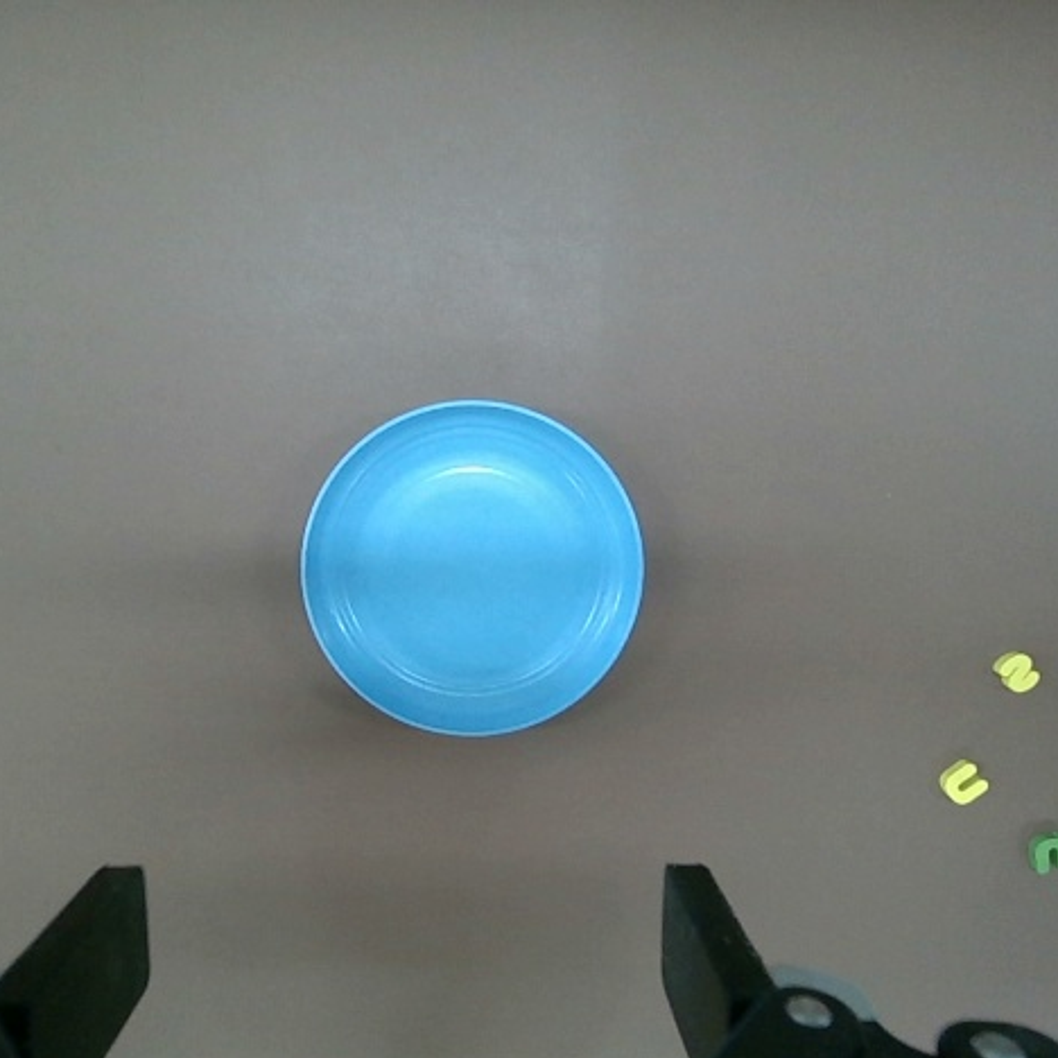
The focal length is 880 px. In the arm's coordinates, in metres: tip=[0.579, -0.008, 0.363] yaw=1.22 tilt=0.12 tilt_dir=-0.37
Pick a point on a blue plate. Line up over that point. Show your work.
Blue plate: at (473, 541)
Where the gripper would land: (447, 532)
Gap right in the picture ~ 0.015 m
Gap up in the picture ~ -0.006 m
Picture right, in the arm's axes = (cos(yaw), sin(yaw)) = (cos(1.22), sin(1.22)) = (0.344, 0.939)
Picture up, in the arm's axes = (-sin(yaw), cos(yaw)) = (-0.939, 0.344)
Move = gap right * picture right + gap up * picture up = 0.015 * (0.344, 0.939) + (-0.006) * (-0.939, 0.344) = (0.011, 0.012) m
New position = tip + move = (0.579, -0.008) + (0.011, 0.012) = (0.590, 0.004) m
Length of the move = sqrt(0.011**2 + 0.012**2) = 0.016 m
Lined up before moving (within 0.02 m)? 0.016 < 0.02, so yes
